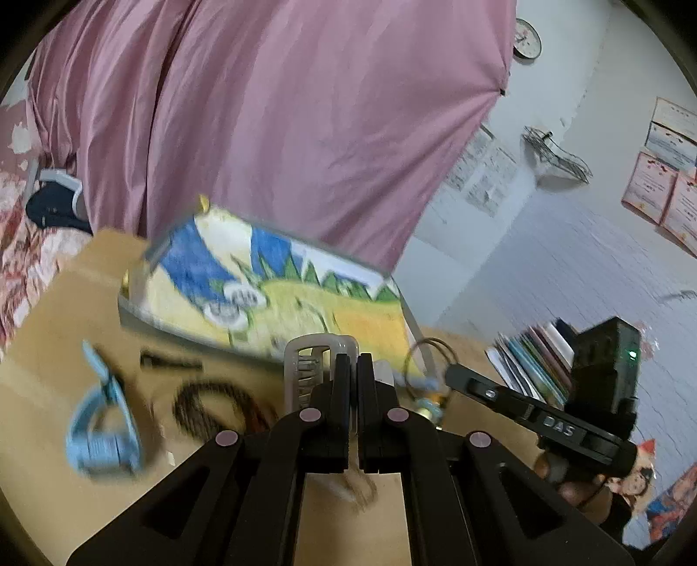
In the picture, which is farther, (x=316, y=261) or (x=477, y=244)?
(x=477, y=244)

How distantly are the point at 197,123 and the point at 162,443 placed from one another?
2.561 ft

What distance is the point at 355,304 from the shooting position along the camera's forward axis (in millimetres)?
410

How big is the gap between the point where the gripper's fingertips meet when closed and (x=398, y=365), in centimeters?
23.3

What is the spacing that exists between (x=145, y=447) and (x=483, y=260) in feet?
4.311

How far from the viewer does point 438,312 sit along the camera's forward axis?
130.6 cm

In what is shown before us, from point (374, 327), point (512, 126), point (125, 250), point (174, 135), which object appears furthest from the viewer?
point (512, 126)

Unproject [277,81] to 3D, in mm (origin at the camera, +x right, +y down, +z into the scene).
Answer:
(-205, -601, 560)

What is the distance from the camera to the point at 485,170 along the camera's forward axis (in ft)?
2.887

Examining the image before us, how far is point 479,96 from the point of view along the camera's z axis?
2.027 ft

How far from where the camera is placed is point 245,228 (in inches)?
15.40

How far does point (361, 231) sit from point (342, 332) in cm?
62.0

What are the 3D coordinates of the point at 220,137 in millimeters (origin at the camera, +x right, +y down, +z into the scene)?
(-386, -464, 631)

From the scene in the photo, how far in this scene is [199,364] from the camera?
0.210m

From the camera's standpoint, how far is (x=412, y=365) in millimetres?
334

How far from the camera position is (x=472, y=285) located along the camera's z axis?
3.942ft

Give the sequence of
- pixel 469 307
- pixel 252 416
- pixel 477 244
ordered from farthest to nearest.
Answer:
pixel 469 307 → pixel 477 244 → pixel 252 416

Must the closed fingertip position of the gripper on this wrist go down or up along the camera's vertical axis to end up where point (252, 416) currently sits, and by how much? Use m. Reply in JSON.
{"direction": "down", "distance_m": 0.068}

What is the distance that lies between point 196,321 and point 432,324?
126.6cm

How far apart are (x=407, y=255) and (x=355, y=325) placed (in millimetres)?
759

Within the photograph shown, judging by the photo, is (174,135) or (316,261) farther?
(174,135)

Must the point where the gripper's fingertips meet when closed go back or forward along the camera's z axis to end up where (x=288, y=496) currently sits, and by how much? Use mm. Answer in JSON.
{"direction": "back", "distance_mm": 85}

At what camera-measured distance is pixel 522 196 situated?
0.963 m

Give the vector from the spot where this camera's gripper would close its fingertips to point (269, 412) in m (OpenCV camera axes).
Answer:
(-0.071, 0.070, 0.082)

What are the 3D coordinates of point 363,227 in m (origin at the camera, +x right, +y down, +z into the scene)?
(0.047, -0.226, 0.892)

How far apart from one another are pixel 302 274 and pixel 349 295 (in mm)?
80

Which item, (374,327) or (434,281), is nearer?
(374,327)
